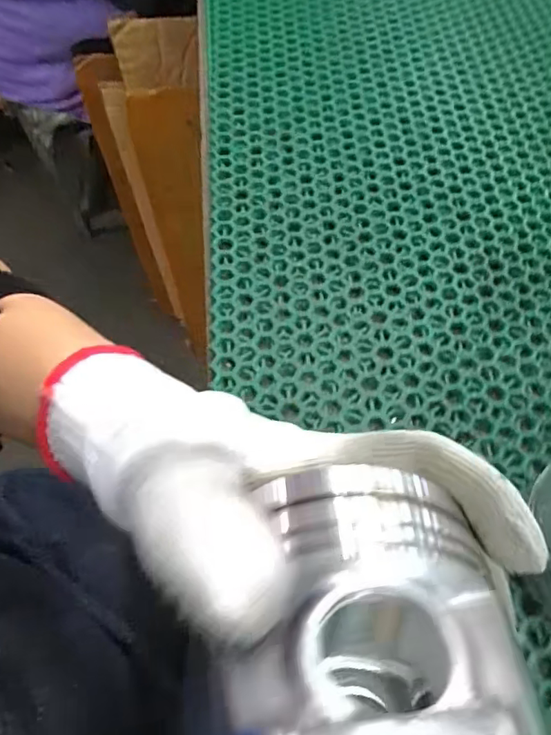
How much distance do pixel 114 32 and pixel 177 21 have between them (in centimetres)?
7.4

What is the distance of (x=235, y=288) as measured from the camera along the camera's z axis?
1.009ft

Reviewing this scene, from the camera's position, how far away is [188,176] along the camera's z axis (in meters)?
0.835

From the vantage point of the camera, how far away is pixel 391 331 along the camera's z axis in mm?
285

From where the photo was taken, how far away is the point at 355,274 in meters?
0.309

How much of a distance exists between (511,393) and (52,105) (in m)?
0.888

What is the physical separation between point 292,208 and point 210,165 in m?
0.064

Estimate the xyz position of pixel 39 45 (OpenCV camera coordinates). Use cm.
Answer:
(-29.3, -40.8, 76.3)

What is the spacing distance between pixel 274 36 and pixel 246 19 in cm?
4.1

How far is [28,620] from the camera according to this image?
29.9 cm

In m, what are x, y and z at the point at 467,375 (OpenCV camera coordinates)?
(0.103, 0.006, 0.267)

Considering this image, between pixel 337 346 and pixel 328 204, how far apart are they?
0.105 metres

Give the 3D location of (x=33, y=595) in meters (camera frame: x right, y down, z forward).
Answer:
(-0.135, 0.134, 0.314)

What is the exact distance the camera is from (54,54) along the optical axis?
768mm

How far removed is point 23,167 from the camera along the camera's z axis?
1241mm

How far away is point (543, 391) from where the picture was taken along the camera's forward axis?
25.7 centimetres

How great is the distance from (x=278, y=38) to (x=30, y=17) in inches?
12.10

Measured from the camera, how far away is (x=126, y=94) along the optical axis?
0.735m
